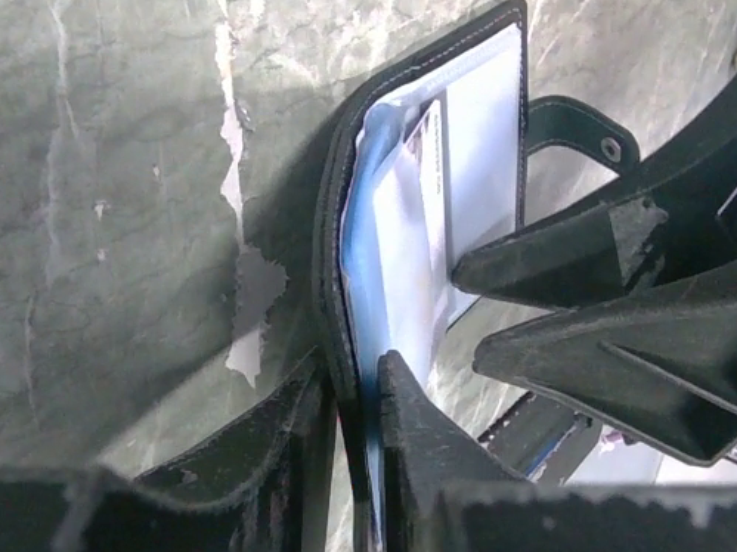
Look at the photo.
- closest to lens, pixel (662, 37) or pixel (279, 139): pixel (279, 139)
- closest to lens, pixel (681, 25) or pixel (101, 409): pixel (101, 409)
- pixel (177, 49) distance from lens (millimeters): 122
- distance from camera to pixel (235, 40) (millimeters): 131
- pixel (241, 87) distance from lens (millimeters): 135
